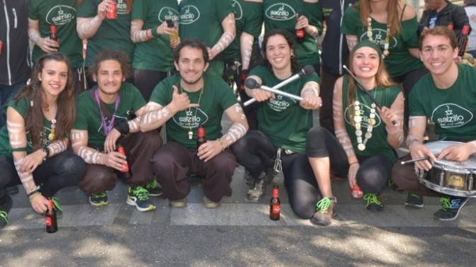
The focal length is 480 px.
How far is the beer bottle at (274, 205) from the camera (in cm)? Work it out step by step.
Edge pixels: (276, 186), (274, 221)
Real size ≈ 29.0 cm
Size in pixels = √((276 − 274)² + (221 − 186)²) = 35 px
Distance from the camera = focal length × real size ÷ size in pixels = 480 × 29.0 ÷ 35 = 397.7 cm
